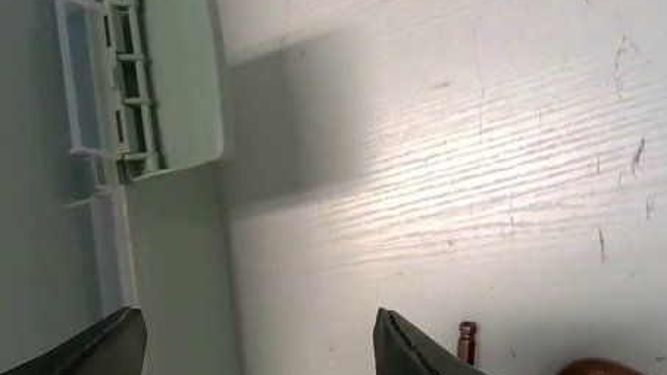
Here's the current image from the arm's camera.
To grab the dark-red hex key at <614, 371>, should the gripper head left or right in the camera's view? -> right
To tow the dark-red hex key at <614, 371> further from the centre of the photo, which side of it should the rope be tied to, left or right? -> right
